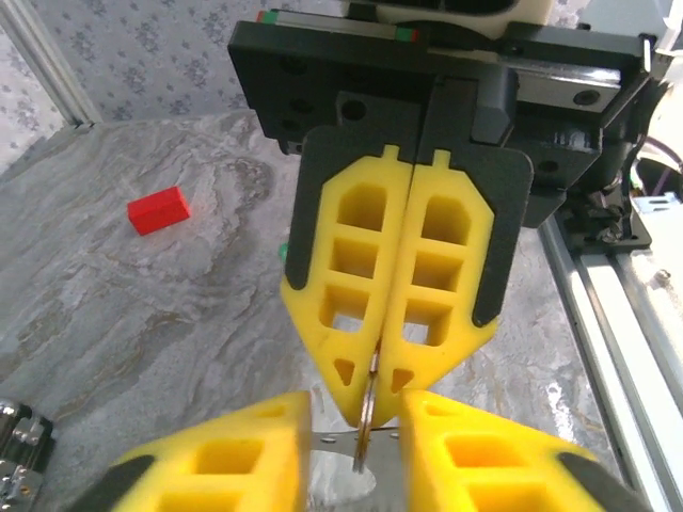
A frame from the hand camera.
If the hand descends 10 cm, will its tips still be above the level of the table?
Yep
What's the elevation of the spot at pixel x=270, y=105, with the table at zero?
About 24.6 cm
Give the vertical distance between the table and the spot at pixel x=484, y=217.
About 23.4 cm
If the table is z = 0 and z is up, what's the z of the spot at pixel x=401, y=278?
About 22.6 cm
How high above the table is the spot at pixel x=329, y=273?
About 22.8 cm
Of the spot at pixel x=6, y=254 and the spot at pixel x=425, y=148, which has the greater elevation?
The spot at pixel x=425, y=148
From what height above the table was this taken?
About 29.9 cm
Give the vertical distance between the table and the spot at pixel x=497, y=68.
About 25.5 cm
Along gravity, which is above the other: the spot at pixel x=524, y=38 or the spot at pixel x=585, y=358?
The spot at pixel x=524, y=38
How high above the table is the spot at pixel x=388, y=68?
About 25.8 cm
